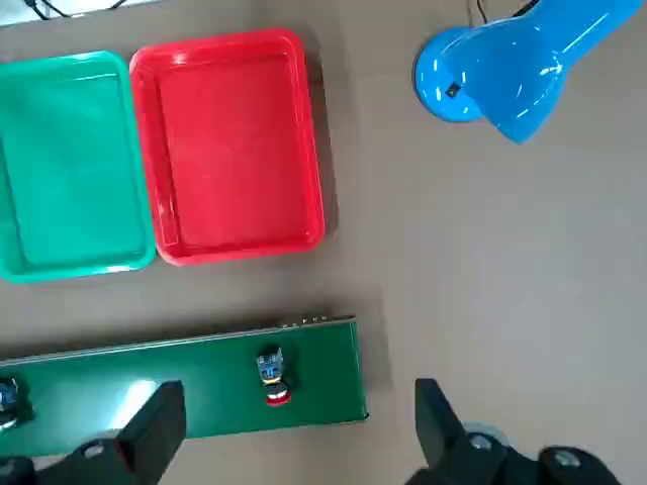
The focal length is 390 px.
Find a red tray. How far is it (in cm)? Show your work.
Pixel: (223, 101)
Endpoints: (214, 38), (243, 257)
Size in pixels = √((243 − 214)² + (257 − 38)²) = 221 px
Real size ≈ 32.7 cm
Distance from the camera = focal length × real size ÷ size in pixels = 390 × 32.7 ÷ 221 = 57.7 cm
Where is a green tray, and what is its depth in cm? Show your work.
Pixel: (75, 214)
Endpoints: (52, 57), (79, 275)
Size in pixels = √((79 − 52)² + (275 − 57)²) = 220 px
Real size ≈ 33.0 cm
Distance from the camera = focal length × real size ÷ size in pixels = 390 × 33.0 ÷ 220 = 58.5 cm
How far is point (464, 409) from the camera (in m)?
0.65
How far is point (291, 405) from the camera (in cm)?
58.2
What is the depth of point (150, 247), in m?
0.61
